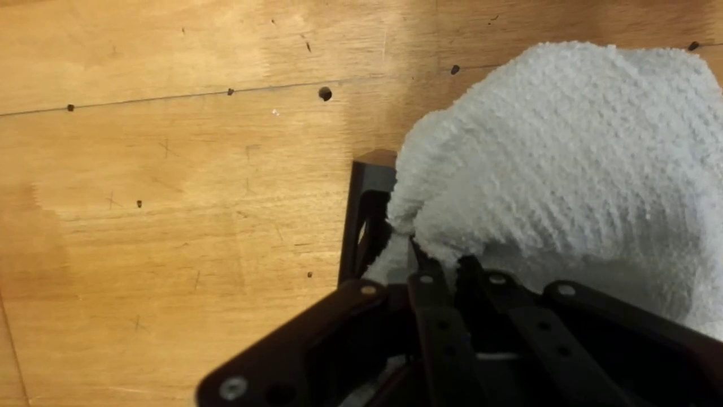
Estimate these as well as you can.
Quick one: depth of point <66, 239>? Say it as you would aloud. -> thirteen inches
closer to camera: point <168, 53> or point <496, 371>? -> point <496, 371>
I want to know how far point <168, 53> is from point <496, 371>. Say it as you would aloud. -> twelve inches
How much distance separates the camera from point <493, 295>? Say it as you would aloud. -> five inches
